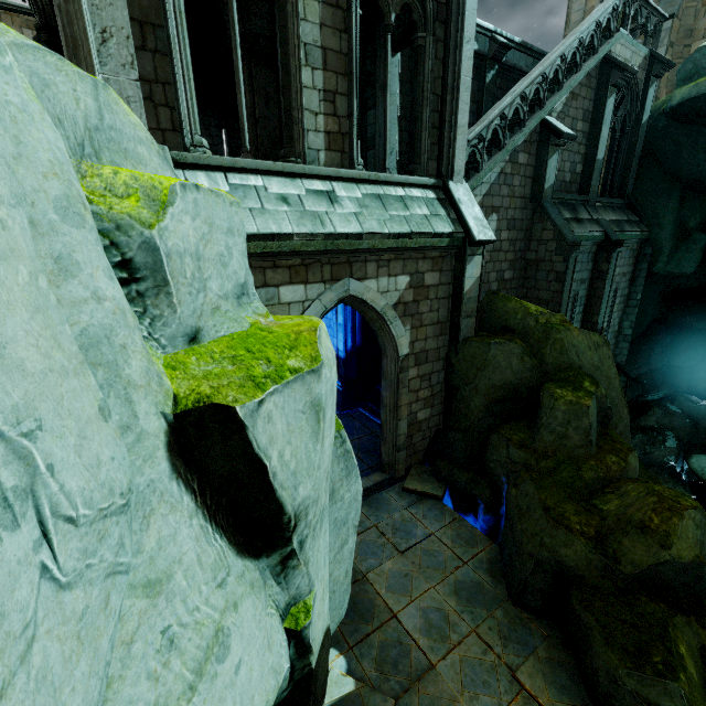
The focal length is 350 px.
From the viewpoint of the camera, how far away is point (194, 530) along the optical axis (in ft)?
6.24

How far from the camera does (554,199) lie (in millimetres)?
12141

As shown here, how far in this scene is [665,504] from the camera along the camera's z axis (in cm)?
543

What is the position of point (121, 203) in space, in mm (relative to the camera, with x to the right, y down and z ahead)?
(-1252, -810, 1913)

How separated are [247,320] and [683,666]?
6.78 m

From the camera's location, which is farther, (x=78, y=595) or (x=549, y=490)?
(x=549, y=490)

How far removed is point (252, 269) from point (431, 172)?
5332 millimetres

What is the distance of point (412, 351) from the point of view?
8.76 m

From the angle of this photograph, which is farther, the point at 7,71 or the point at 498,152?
the point at 498,152

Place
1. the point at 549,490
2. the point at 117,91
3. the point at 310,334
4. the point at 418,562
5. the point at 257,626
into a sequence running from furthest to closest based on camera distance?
the point at 418,562
the point at 549,490
the point at 117,91
the point at 310,334
the point at 257,626

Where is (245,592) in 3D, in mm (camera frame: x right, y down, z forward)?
(-662, 1478, 2174)

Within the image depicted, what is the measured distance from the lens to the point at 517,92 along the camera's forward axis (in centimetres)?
1009

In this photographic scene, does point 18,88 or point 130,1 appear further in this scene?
point 130,1

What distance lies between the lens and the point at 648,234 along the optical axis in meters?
15.2

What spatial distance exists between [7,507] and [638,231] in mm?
20387

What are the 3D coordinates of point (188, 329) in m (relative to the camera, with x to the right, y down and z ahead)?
(-1.03, -0.15, 2.21)

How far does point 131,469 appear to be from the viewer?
1.57m

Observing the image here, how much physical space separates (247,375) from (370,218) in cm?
575

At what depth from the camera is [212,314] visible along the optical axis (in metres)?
2.45

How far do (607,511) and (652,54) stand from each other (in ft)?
56.6

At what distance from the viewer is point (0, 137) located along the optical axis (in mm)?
1230

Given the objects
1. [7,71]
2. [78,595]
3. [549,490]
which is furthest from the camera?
[549,490]

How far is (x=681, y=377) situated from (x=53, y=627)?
2971cm
